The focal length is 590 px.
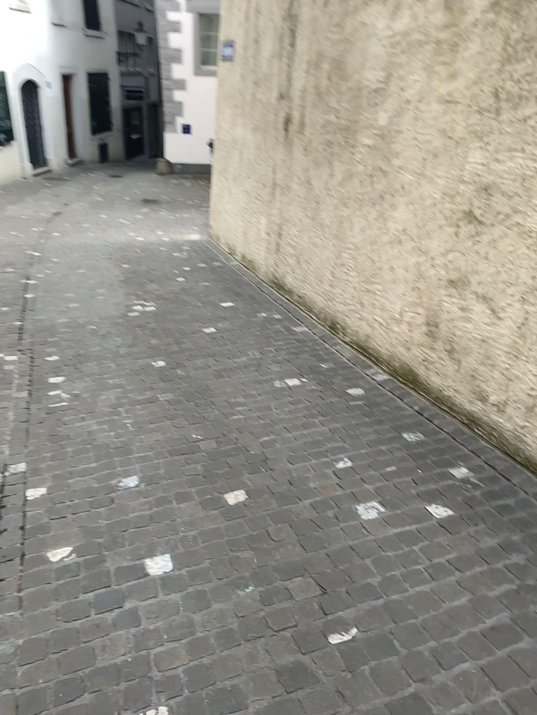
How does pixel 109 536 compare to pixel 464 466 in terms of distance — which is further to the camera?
pixel 464 466

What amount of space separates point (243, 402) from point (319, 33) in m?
2.93

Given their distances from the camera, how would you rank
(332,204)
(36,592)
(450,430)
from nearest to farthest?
(36,592)
(450,430)
(332,204)

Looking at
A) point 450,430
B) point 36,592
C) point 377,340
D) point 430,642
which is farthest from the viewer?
point 377,340

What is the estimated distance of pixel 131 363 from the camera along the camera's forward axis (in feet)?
13.9

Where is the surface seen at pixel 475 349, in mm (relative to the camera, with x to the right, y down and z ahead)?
(1015, -3, 2896)

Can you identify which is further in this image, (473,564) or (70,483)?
(70,483)

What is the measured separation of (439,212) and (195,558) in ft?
6.95

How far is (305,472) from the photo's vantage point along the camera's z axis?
2771 mm

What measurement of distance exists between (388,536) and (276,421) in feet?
3.75

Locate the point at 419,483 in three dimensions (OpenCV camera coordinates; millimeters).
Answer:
(674, 593, 2631)

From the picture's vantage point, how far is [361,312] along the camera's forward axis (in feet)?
13.5

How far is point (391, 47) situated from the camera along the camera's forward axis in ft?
11.4

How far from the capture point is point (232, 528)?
93.6 inches

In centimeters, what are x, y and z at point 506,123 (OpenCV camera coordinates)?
(103, -98, 257)

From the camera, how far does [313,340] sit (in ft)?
15.1

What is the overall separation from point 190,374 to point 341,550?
2.04 meters

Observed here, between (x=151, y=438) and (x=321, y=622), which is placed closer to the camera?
(x=321, y=622)

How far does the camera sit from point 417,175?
130 inches

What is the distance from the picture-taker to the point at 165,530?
2375 mm

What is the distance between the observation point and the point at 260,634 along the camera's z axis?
1847mm

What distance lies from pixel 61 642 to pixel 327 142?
377 cm

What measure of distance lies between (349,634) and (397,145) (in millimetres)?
2713
